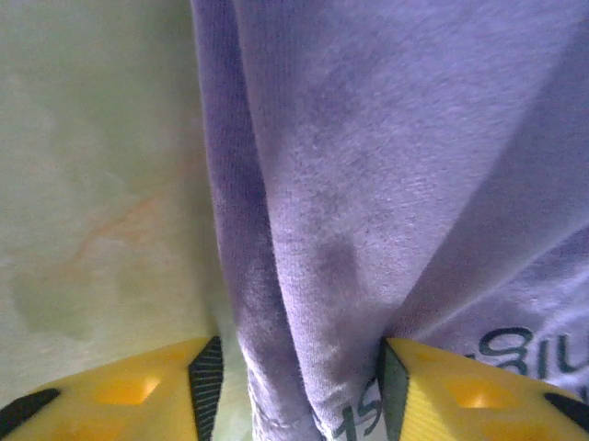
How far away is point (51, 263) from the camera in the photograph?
7.7 cm

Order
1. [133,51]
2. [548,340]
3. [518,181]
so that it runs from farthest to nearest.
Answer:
1. [548,340]
2. [518,181]
3. [133,51]

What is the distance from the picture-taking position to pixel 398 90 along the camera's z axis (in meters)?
0.073

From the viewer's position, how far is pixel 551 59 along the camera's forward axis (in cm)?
7.5

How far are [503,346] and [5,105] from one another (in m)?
0.133

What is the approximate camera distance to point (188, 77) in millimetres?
69

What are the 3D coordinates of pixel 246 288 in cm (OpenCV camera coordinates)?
(-1.1, 1.6, 8.4)

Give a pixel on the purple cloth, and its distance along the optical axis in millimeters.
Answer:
(369, 185), 79 millimeters

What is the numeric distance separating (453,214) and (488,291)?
0.026m

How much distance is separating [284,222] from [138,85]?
39 millimetres

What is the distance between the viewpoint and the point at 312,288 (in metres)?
0.083

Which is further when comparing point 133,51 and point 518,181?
point 518,181

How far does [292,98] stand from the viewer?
0.069 metres

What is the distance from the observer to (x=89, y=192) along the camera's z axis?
0.239ft

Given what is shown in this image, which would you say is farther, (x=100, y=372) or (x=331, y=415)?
(x=331, y=415)

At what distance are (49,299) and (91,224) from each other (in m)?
0.021

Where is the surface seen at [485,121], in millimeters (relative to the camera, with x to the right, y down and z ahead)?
(42, -22, 79)

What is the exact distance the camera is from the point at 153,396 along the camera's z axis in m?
0.064
